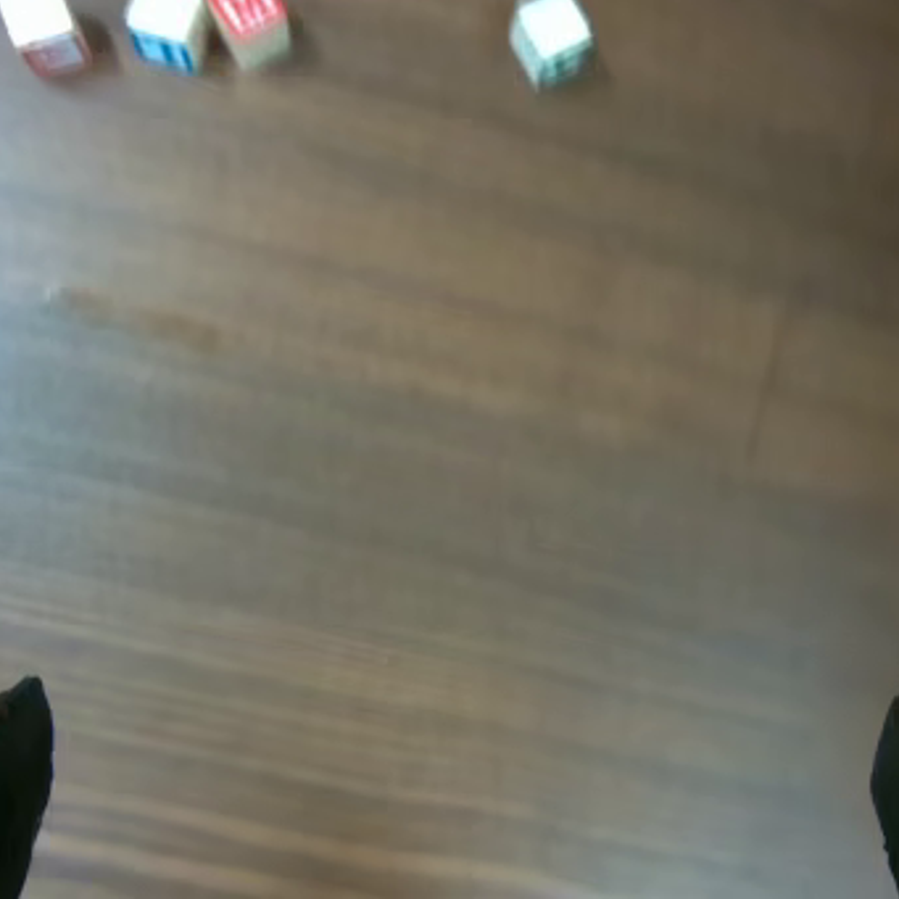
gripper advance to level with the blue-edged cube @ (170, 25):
15.5 inches.
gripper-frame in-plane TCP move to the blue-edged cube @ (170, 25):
Left 5.9 inches, then up 3.0 inches.
